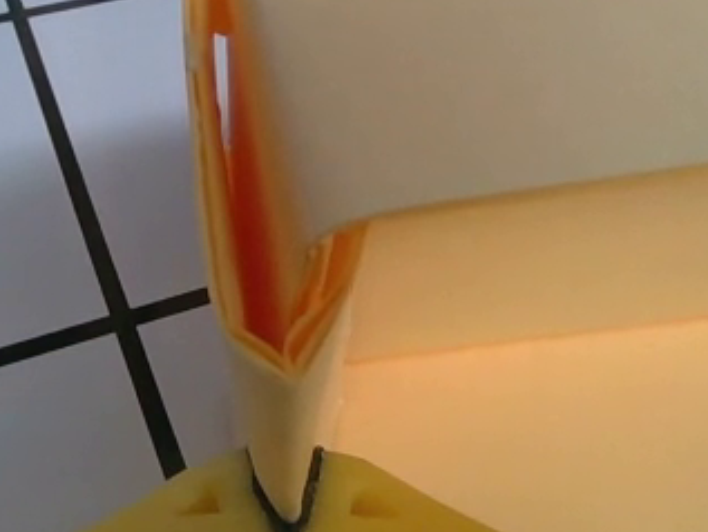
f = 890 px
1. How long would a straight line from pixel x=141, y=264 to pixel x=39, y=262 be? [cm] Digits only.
2.0
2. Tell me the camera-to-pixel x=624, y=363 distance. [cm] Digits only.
16.6
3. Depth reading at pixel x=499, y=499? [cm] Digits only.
15.0
